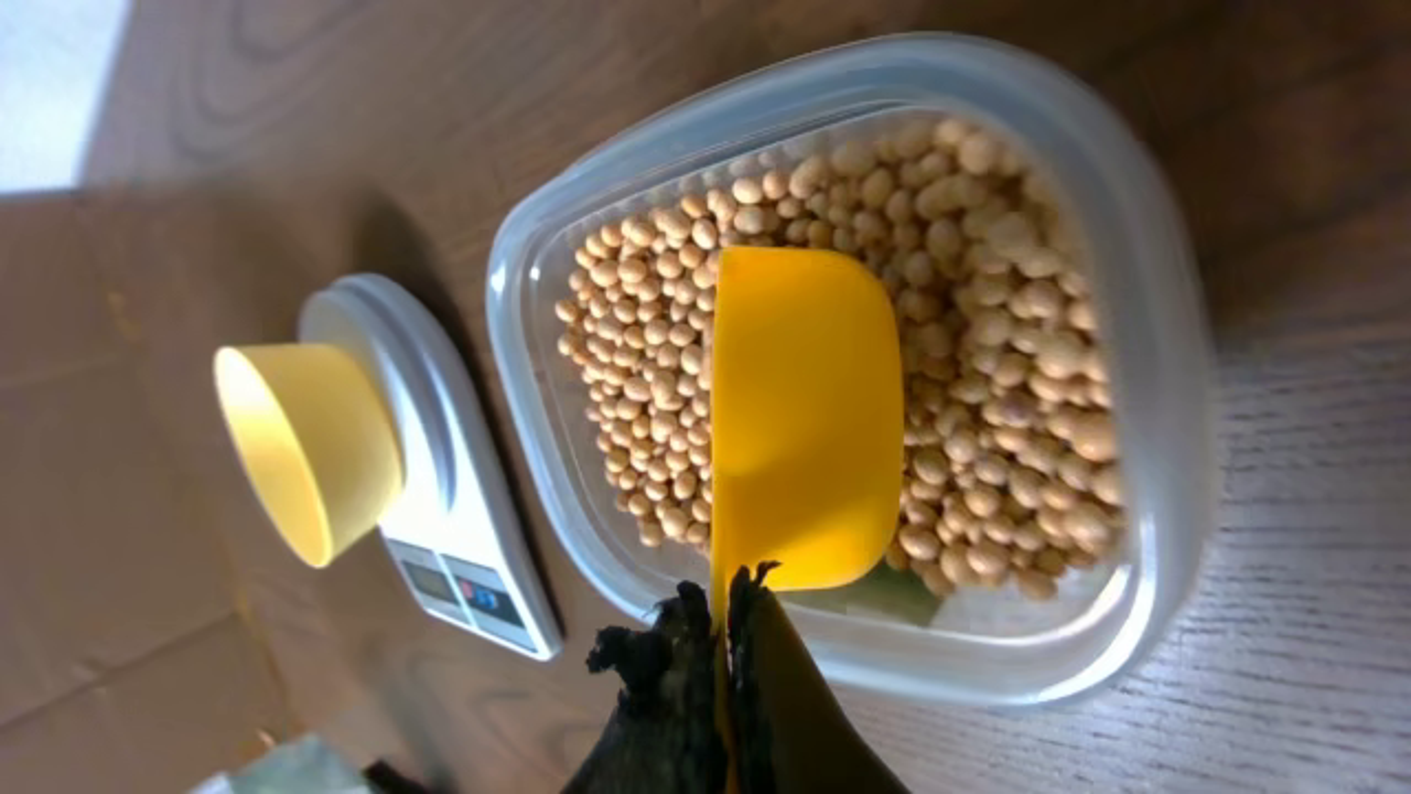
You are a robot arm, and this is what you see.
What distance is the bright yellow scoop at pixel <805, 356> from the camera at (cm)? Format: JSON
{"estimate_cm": 11.5}
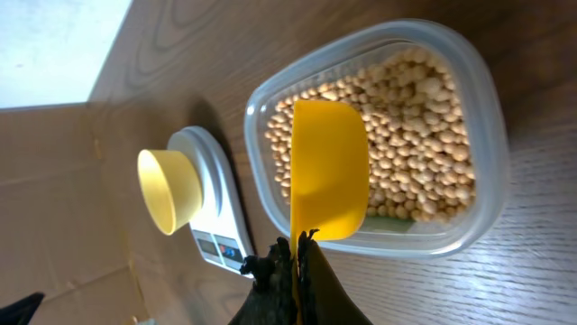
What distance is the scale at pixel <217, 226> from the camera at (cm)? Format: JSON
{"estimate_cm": 41.6}
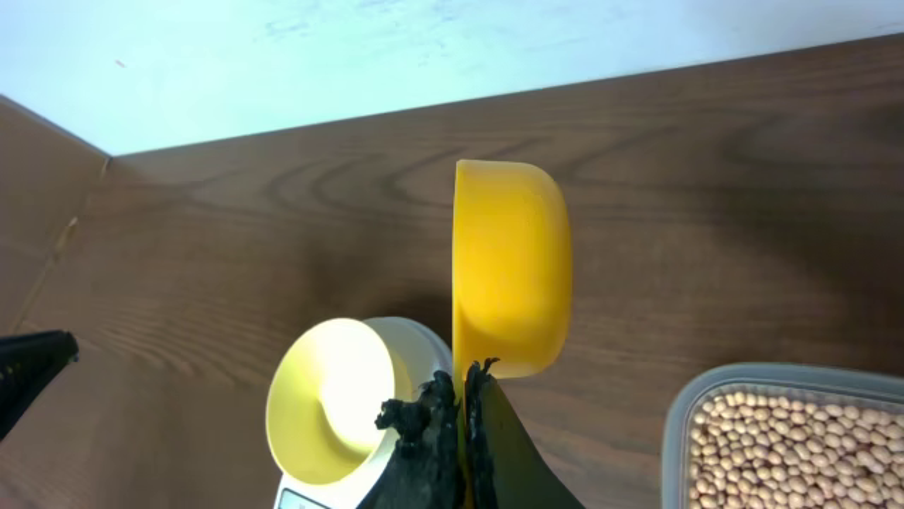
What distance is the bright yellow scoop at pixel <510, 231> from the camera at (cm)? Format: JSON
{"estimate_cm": 11.0}
